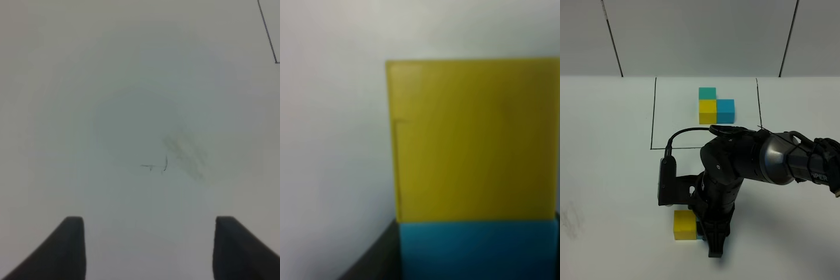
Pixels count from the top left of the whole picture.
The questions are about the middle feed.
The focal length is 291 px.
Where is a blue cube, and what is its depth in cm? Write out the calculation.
Location: (477, 250)
Edges: (400, 253), (556, 249)
Apparent size = √((556 − 400)² + (253 − 249)²) = 156 px
True size ≈ 4.3 cm
Distance = focal length × true size ÷ apparent size = 291 × 4.3 ÷ 156 = 8.0 cm
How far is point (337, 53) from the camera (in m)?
0.104
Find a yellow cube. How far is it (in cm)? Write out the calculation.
Location: (473, 140)
Edges: (392, 142), (557, 138)
Apparent size = √((557 − 392)² + (142 − 138)²) = 165 px
True size ≈ 4.4 cm
Distance = focal length × true size ÷ apparent size = 291 × 4.4 ÷ 165 = 7.8 cm
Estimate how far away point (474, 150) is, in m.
0.077
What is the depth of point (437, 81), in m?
0.074
